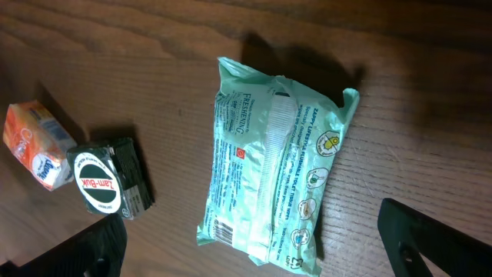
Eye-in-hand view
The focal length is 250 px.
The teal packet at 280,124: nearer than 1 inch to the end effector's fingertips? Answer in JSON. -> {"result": false}
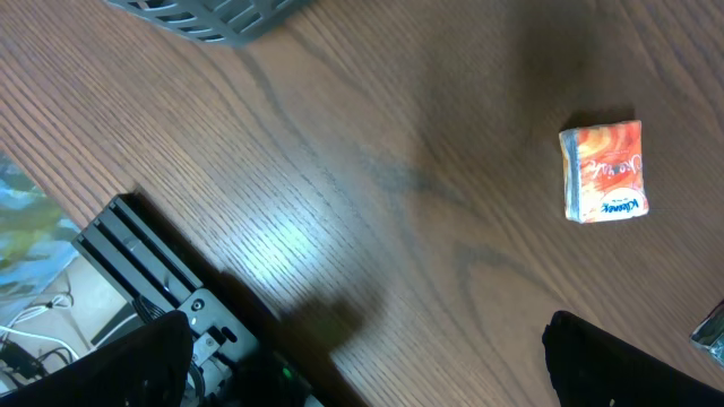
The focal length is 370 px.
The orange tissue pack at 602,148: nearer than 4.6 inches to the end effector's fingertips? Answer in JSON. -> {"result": false}
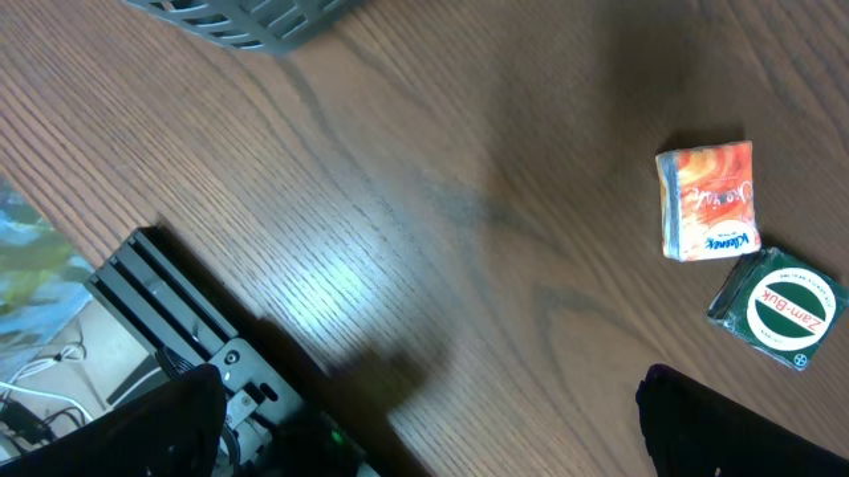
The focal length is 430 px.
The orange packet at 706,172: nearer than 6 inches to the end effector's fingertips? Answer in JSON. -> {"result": false}
